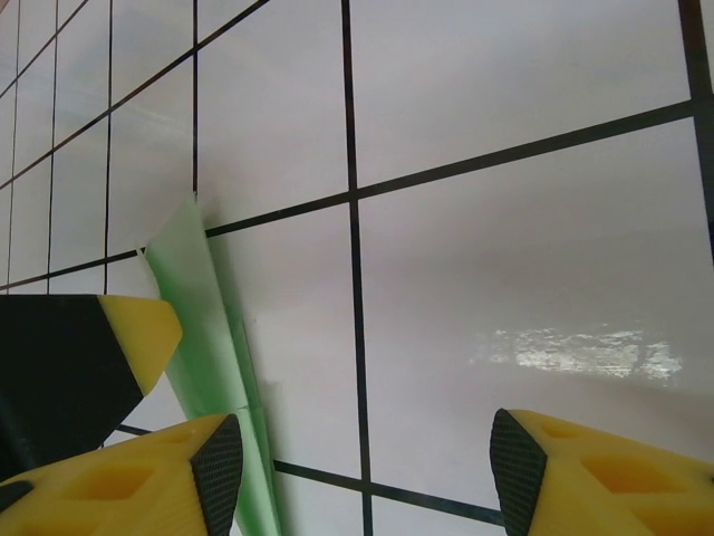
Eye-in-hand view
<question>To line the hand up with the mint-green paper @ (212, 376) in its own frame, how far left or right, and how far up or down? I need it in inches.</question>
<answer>Left: 2.7 in, down: 2.3 in.</answer>
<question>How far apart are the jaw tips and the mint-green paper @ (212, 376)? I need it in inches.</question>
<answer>~4.9 in.</answer>
